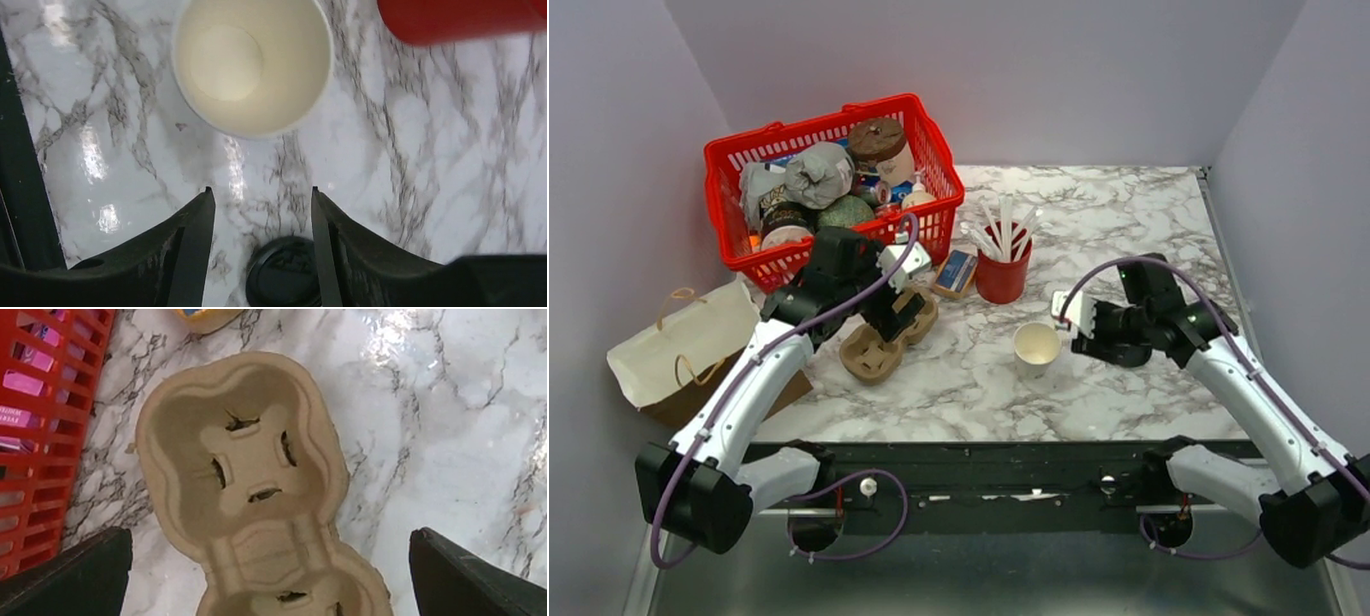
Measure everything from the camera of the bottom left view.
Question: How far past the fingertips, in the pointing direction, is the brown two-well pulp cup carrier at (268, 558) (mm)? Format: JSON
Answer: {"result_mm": 53}

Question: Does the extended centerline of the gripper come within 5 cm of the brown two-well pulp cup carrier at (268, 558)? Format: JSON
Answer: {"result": false}

